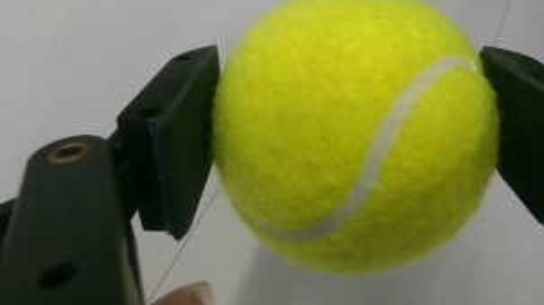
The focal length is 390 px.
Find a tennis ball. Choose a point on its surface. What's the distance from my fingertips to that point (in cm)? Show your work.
Where the fingertips would meet: pixel (340, 91), depth ≈ 10.8 cm
Tennis ball: pixel (356, 119), depth ≈ 7.5 cm
Forward = object depth - fingertip depth = 7.5 - 10.8 = -3.3 cm
Right of the fingertips ≈ 0.2 cm
Down from the fingertips ≈ 0.7 cm
Distance = sqrt(forward^2 + right^2 + down^2) = sqrt((-3.3)^2 + 0.2^2 + 0.7^2) = 3.4 cm
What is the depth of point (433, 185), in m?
0.078
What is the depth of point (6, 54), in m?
0.183
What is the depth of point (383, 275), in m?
0.162
